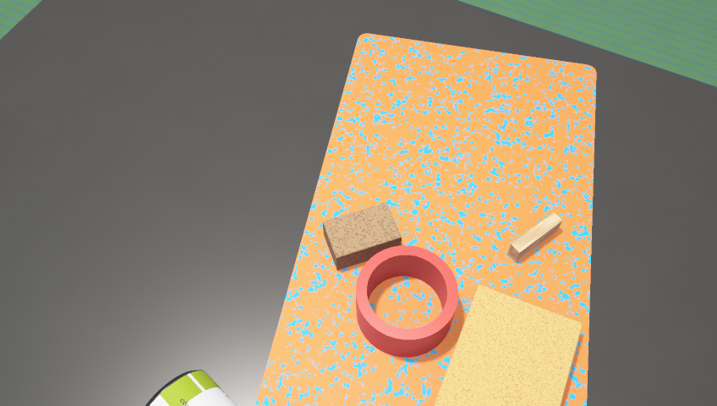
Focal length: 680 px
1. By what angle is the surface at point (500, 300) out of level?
~0 deg
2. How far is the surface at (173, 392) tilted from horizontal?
~8 deg
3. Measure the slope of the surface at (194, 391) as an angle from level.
~29 deg
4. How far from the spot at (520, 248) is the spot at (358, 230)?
~166 mm
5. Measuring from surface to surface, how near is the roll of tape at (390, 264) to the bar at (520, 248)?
~78 mm
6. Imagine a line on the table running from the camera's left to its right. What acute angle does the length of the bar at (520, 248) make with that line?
~37 deg
